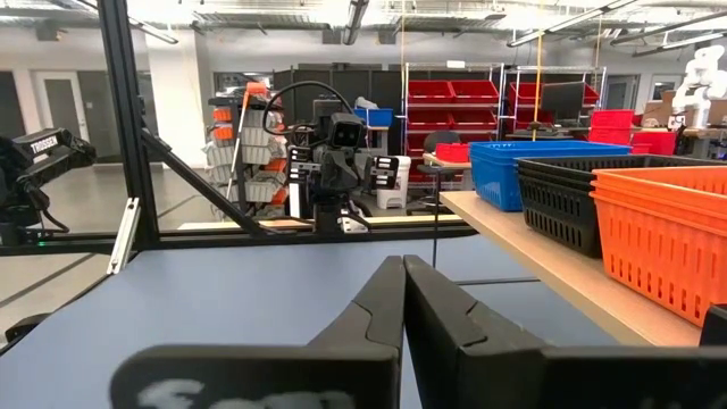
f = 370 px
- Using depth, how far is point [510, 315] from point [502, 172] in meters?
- 0.21 m.
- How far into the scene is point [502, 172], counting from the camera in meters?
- 0.40 m.
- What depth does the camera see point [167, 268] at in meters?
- 0.64 m.
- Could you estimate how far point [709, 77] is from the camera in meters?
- 2.60 m.
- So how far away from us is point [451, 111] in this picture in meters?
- 4.03 m.
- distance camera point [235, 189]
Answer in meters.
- 2.64 m.
